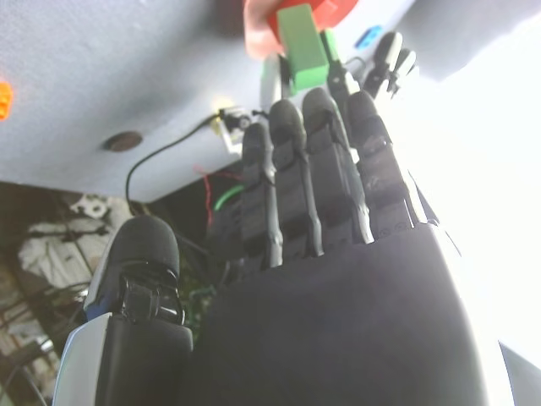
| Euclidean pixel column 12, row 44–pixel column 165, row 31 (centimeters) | 10.2 |
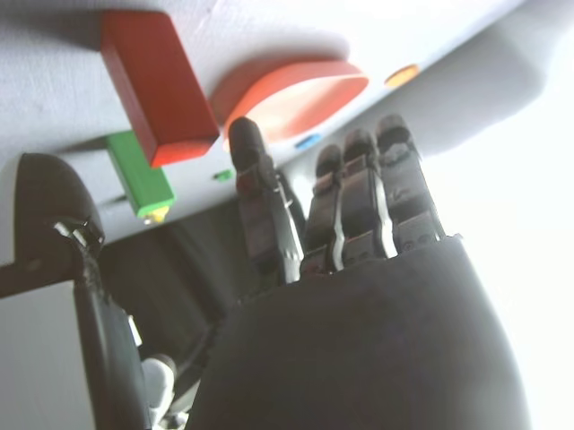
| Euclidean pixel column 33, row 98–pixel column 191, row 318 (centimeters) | 66.4 |
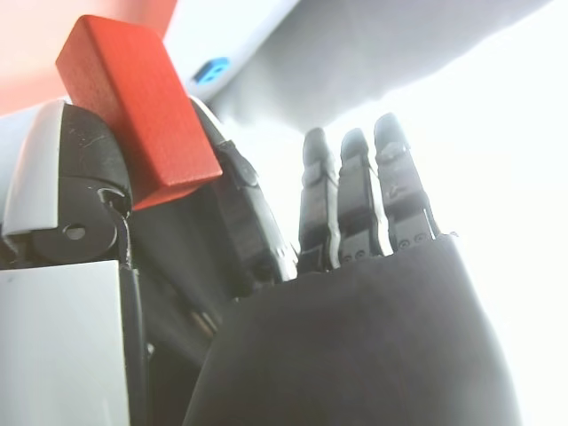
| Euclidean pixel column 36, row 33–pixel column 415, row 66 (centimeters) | 27.6 |
